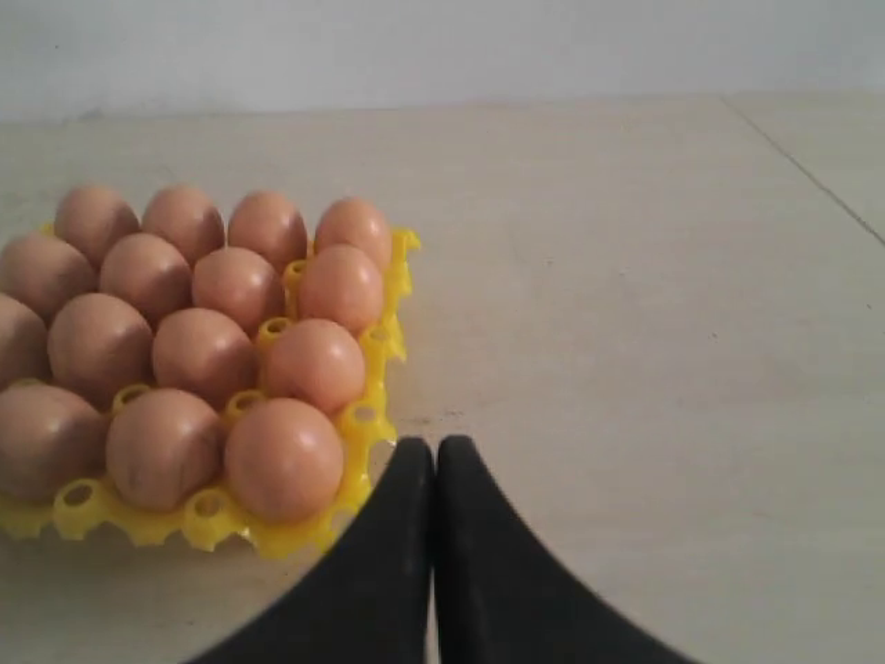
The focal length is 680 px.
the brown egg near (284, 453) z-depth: 25.0 cm
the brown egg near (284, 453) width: 4.4 cm
